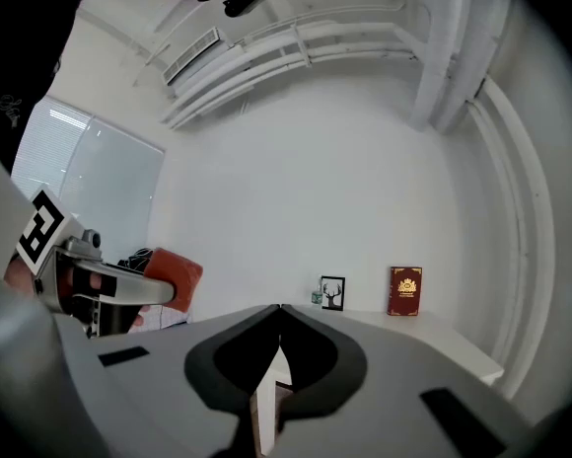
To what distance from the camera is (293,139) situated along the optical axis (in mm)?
1124

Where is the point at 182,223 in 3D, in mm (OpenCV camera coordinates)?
(-1216, -71, 1547)

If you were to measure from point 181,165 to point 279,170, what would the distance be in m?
1.671

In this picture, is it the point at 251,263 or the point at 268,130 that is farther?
the point at 268,130

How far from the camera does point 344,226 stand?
2.909 ft

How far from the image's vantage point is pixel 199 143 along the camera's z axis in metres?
1.724

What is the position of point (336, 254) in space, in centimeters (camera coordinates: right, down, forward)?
(31.2, 15.3, 87.9)

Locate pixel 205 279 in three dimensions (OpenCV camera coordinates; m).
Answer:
(-0.773, 0.486, 1.277)

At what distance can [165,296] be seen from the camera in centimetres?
11.7

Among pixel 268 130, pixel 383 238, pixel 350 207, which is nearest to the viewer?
pixel 383 238

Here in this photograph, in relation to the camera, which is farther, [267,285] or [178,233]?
[178,233]

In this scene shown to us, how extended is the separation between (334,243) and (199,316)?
4.880 feet

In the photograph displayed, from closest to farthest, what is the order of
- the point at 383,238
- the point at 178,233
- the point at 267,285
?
the point at 383,238
the point at 267,285
the point at 178,233

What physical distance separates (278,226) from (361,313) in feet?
2.524

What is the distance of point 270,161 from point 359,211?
79.8 cm

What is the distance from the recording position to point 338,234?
0.893 metres

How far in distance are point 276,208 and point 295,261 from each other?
401 millimetres

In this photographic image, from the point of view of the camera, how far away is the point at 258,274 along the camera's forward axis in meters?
1.059

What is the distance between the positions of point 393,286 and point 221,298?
129.5 centimetres

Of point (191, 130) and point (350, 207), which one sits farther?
point (191, 130)

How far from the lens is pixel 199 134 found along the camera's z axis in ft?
5.875

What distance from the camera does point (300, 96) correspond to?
1.187 m

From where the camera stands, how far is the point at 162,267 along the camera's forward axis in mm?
131
